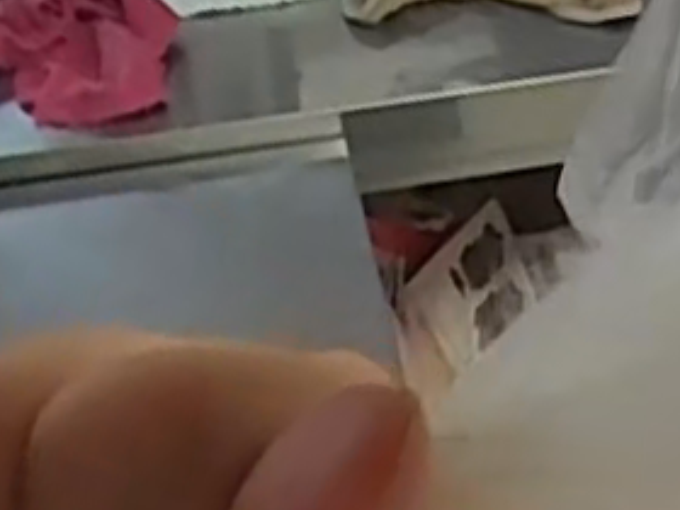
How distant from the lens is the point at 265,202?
1.11 metres

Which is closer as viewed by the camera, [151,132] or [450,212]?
[151,132]

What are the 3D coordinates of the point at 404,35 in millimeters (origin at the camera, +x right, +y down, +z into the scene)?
(53, -179, 1216)

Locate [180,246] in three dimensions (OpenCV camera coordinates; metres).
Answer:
(-0.116, -0.007, 1.116)

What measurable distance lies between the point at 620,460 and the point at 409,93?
1016mm

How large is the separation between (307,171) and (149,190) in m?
0.12

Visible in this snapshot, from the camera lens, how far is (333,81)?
128.7cm

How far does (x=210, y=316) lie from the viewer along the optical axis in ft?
3.76

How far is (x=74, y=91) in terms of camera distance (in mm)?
1127

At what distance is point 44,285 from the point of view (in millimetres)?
1120

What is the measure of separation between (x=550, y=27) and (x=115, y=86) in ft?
1.14

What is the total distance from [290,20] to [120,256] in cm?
26.9

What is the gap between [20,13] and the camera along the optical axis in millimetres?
1152

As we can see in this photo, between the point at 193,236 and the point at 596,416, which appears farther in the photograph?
the point at 193,236

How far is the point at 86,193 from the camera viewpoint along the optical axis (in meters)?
1.09

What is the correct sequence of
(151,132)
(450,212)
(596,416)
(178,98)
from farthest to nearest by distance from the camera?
(450,212) > (178,98) > (151,132) > (596,416)

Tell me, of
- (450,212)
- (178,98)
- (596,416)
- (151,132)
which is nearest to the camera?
(596,416)

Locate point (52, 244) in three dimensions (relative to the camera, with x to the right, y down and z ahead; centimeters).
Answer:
(-20.8, -0.9, 111.4)

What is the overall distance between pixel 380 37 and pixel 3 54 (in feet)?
0.96

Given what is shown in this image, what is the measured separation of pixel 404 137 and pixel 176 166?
170 mm

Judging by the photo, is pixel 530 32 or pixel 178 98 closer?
pixel 530 32

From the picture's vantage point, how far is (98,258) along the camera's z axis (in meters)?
1.12

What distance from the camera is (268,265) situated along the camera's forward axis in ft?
3.73
